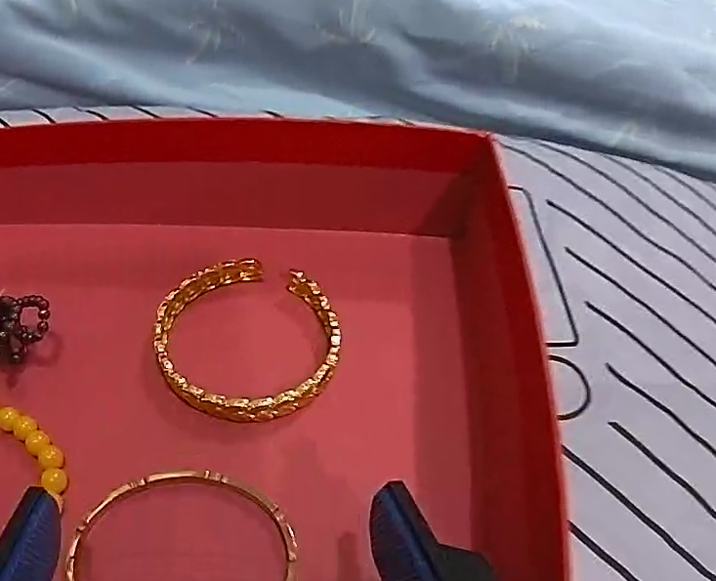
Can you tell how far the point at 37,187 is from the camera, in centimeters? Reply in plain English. Measured from the camera, the point at 37,187 is 20.0 cm away.
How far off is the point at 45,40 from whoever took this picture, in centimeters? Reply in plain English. The z-distance from the camera to the point at 45,40 is 31.8 cm.
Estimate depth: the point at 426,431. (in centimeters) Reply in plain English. Relative to the camera, the point at 426,431 sits at a depth of 17.2 cm.
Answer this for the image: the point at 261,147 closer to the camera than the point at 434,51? yes
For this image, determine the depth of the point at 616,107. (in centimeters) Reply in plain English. The point at 616,107 has a depth from the camera of 32.8 cm.
